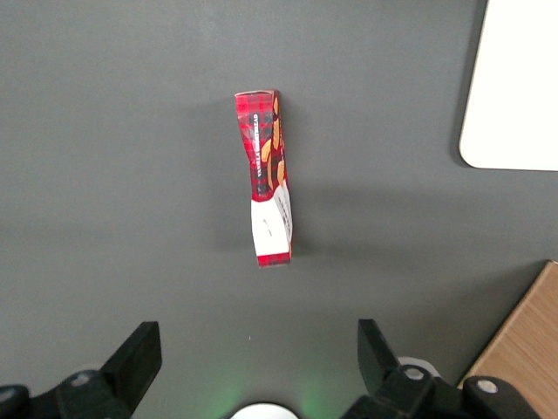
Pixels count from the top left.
Distance of the spot at pixel (332, 156) relative to the spot at pixel (336, 333)? (Unit: mm) Leave out the unit.
310
Distance of the spot at pixel (93, 292) relative to the spot at pixel (65, 30)? (Unit: mm) Leave out the unit.
399
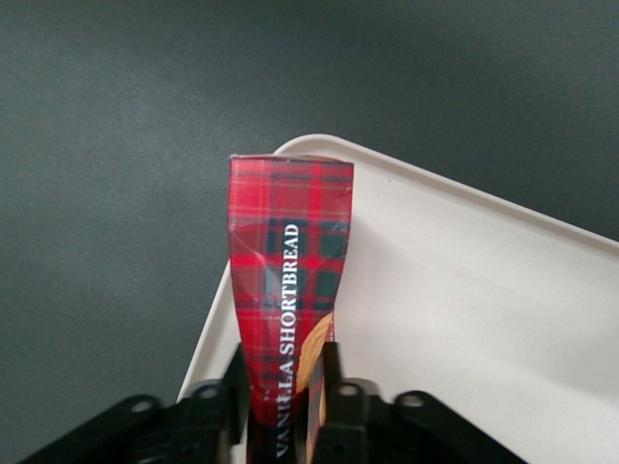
Distance of the spot at pixel (308, 207) relative to the spot at pixel (106, 364)? (Unit: mm) Leave out the unit.
177
Distance of the spot at pixel (31, 24) relative to the spot at pixel (16, 389)? (Unit: mm) Leave out the unit.
220
